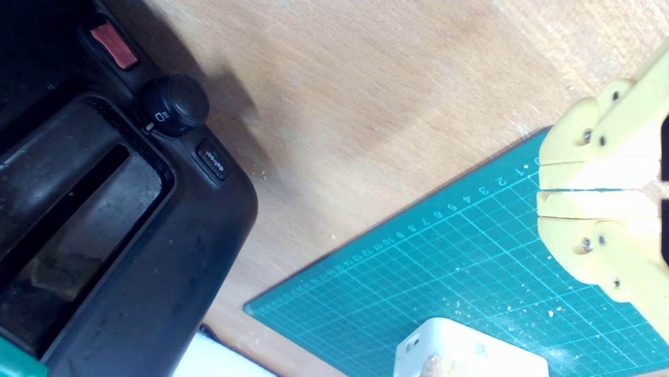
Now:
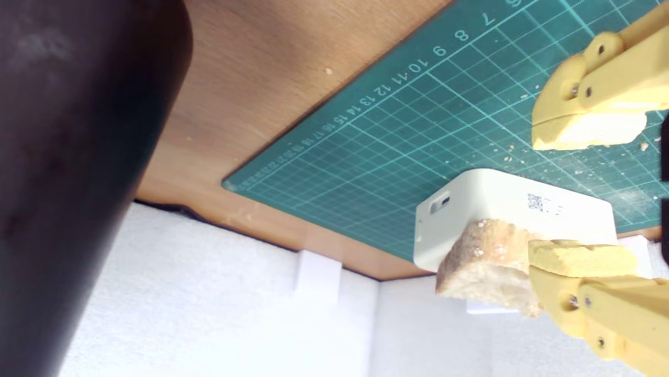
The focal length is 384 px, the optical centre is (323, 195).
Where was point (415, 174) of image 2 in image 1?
[393, 316]
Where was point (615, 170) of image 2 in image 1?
[538, 331]
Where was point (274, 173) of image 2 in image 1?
[286, 302]
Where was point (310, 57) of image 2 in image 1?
[322, 227]
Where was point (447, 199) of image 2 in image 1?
[417, 340]
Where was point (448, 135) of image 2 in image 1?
[413, 288]
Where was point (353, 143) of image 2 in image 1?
[347, 286]
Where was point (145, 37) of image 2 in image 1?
[237, 216]
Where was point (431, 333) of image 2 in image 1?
out of view
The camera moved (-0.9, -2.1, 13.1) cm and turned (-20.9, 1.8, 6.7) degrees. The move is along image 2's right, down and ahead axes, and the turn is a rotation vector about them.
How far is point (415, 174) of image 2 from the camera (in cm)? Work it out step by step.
In image 1: (393, 316)
Lens distortion: small
Corrected for the turn = (393, 316) rotated by (20.9, -1.8, -6.7) degrees = (383, 164)
Parallax in x = 383 − 415 = -32 px
Pixels from centre = 383 − 323 = 60 px
Depth = (focal length × move right − pixels from centre × move ahead) ÷ parallax = (384 × (-0.9) − 60 × 13.1) ÷ (-32) = (-345.6 − 786) ÷ (-32) = -1131.6 ÷ (-32) = 35.4 cm
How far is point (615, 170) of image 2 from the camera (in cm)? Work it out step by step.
In image 1: (538, 331)
Lens distortion: small
Corrected for the turn = (538, 331) rotated by (20.9, -1.8, -6.7) degrees = (518, 162)
Parallax in x = 518 − 615 = -97 px
Pixels from centre = 518 − 323 = 195 px
Depth = (focal length × move right − pixels from centre × move ahead) ÷ parallax = (384 × (-0.9) − 195 × 13.1) ÷ (-97) = (-345.6 − 2554.5) ÷ (-97) = -2900.1 ÷ (-97) = 29.9 cm
